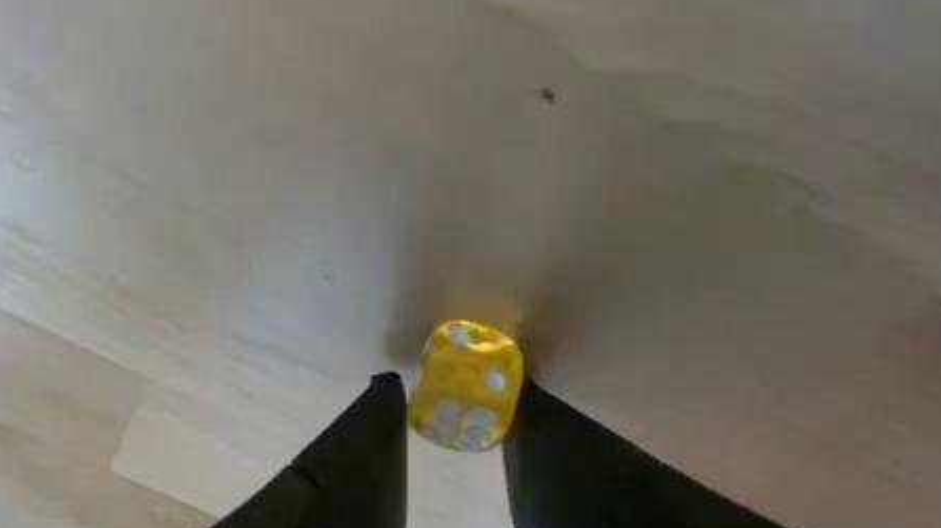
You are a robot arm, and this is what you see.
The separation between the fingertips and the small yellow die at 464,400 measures 1.3 cm.
